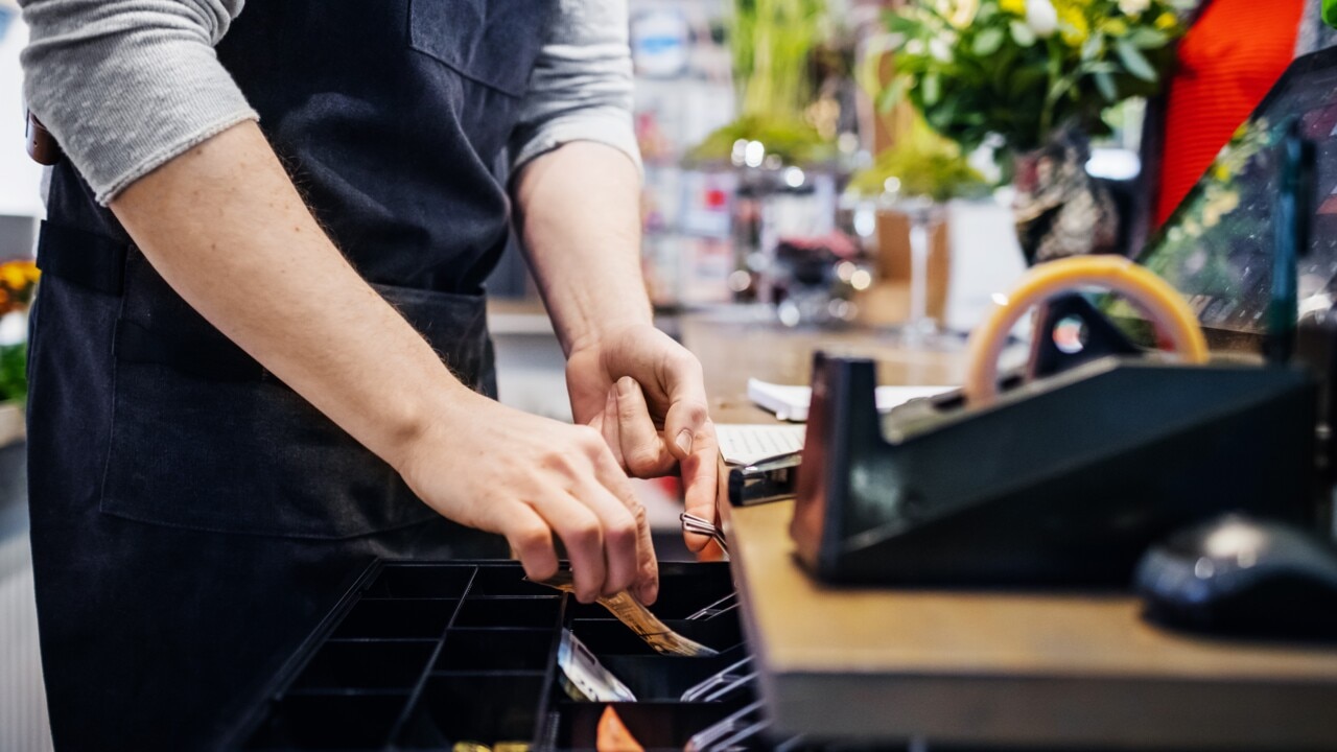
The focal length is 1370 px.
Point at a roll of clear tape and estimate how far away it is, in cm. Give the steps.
Pixel: (1075, 280)
Edges: (970, 336), (1177, 290)
Span in the image = √((1177 - 970)² + (336 - 290)²) = 212 px
Actual span ≈ 10.3 cm
Distance = focal length · actual span / span in the image = 1370 · 10.3 / 212 = 66.6 cm
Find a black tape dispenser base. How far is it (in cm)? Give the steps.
Pixel: (1045, 471)
Edges: (796, 508), (1313, 439)
Span in the image = √((1313 - 796)² + (508 - 439)²) = 522 px
Actual span ≈ 24.4 cm
Distance = focal length · actual span / span in the image = 1370 · 24.4 / 522 = 64.0 cm
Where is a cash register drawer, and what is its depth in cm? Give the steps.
Pixel: (491, 662)
Edges: (275, 683), (744, 647)
Span in the image = √((744 - 275)² + (683 - 647)²) = 470 px
Actual span ≈ 25.7 cm
Distance = focal length · actual span / span in the image = 1370 · 25.7 / 470 = 74.9 cm
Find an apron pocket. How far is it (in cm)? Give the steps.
Pixel: (254, 424)
Edges: (113, 427), (490, 390)
Span in the image = √((490 - 113)² + (427 - 390)²) = 379 px
Actual span ≈ 28.4 cm
Distance = focal length · actual span / span in the image = 1370 · 28.4 / 379 = 102.7 cm
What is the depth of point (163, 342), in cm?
101.1
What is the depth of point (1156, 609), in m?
0.593
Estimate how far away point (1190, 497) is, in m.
0.640
